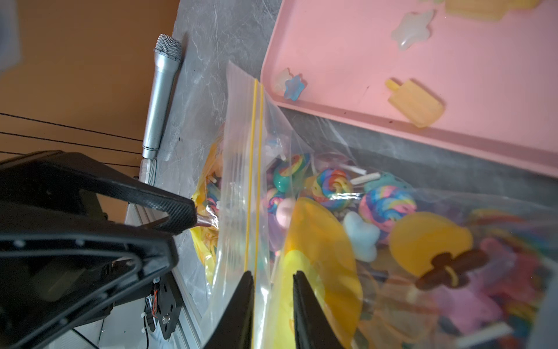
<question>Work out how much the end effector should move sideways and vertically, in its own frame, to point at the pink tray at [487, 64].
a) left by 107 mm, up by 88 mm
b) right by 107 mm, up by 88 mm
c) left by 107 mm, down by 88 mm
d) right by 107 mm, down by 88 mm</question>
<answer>b) right by 107 mm, up by 88 mm</answer>
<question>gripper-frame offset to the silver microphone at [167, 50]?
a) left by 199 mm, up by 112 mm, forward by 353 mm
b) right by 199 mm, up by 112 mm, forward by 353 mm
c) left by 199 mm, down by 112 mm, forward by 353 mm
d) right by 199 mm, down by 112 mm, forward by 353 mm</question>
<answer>a) left by 199 mm, up by 112 mm, forward by 353 mm</answer>
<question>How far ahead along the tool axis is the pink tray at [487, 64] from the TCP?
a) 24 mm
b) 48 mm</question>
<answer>b) 48 mm</answer>
